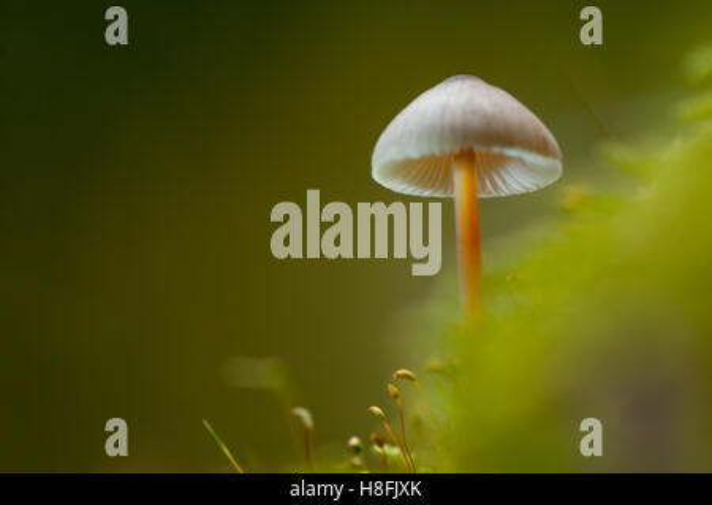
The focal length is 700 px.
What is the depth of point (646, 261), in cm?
3.5
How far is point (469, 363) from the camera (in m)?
0.03
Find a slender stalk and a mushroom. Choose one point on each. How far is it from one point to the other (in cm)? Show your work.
Slender stalk: at (469, 233), depth: about 5.8 cm
Mushroom: at (467, 159), depth: about 6.0 cm
Offset across the image: about 0.6 cm
Depth offset = 6.0 - 5.8 = 0.2 cm
Distance = sqrt(offset across the image^2 + depth offset^2) = sqrt(0.6^2 + 0.2^2) = 0.6 cm
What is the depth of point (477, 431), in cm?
3.4
